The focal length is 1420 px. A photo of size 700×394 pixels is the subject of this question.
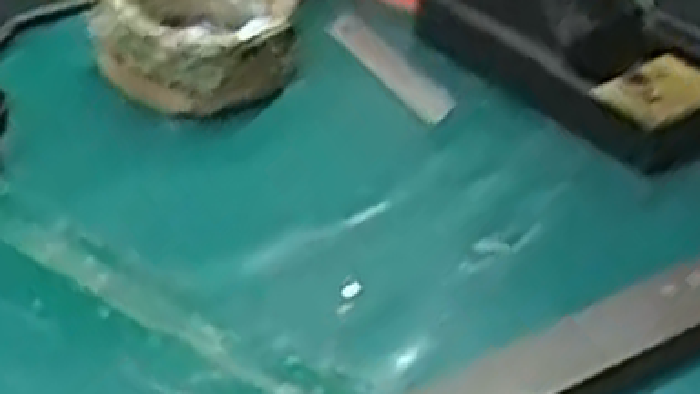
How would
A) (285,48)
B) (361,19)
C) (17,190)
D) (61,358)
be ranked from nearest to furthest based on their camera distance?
(61,358), (17,190), (285,48), (361,19)

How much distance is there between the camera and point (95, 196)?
1.937 ft

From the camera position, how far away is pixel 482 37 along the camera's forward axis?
2.207 feet

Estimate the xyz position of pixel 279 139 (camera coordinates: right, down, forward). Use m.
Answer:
(-0.031, -0.025, 0.627)

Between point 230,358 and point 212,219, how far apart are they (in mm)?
83

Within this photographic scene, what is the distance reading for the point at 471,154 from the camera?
2.100 feet

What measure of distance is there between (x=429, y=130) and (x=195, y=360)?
191mm

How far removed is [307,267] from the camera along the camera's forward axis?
0.56 m

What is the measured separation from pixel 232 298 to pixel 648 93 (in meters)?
0.22

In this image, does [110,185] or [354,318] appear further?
[110,185]

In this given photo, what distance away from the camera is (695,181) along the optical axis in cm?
61.5

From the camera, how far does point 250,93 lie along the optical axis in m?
0.64

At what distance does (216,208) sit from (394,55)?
0.16 meters

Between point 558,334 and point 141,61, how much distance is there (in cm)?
22.5

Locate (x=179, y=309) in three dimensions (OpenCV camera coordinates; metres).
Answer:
(-0.065, 0.043, 0.541)

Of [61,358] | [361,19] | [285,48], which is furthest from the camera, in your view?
[361,19]

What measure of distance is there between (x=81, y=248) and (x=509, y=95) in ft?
0.71

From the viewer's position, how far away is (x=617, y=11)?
2.169ft

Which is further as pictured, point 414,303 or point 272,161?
point 272,161

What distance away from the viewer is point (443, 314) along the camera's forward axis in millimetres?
545

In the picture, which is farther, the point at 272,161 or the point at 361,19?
the point at 361,19

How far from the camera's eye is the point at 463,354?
20.60 inches

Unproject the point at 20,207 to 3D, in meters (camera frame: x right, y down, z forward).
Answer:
(-0.136, 0.004, 0.581)
